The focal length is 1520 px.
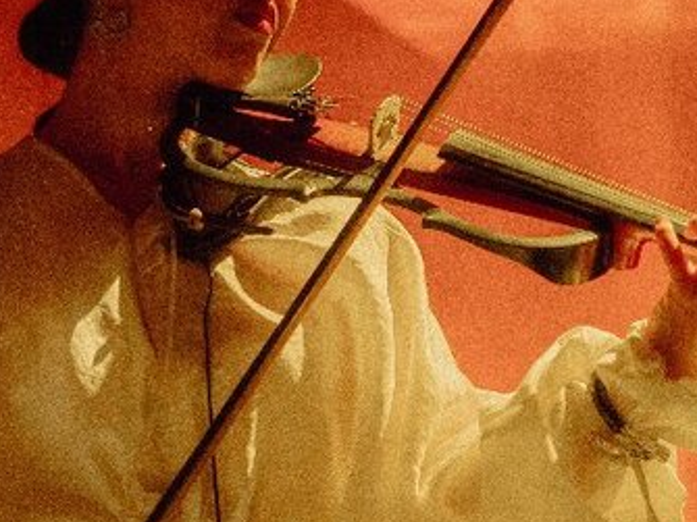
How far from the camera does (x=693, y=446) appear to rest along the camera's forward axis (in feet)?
4.28

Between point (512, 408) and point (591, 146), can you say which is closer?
point (512, 408)

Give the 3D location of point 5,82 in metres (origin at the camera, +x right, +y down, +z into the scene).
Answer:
(-0.57, -0.29, 2.48)

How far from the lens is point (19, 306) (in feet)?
4.63

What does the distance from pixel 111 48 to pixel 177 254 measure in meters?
0.26

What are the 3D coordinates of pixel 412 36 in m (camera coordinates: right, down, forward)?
(0.10, -0.35, 2.38)

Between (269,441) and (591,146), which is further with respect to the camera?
(591,146)

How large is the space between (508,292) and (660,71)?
40 centimetres

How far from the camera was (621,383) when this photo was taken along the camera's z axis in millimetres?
1310

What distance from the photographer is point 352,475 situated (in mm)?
1467

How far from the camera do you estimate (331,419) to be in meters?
1.45

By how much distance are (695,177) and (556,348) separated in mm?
960

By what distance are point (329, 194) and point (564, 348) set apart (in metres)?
0.26

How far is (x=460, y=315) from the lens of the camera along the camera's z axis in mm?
2347

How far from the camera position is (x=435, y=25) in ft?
7.80

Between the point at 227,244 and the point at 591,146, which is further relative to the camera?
the point at 591,146

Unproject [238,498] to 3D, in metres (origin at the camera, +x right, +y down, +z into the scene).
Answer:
(-0.10, 0.21, 1.38)

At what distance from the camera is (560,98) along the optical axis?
2333 mm

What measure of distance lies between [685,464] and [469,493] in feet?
3.09

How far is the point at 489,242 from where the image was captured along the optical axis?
1.32 m

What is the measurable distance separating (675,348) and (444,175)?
0.93ft
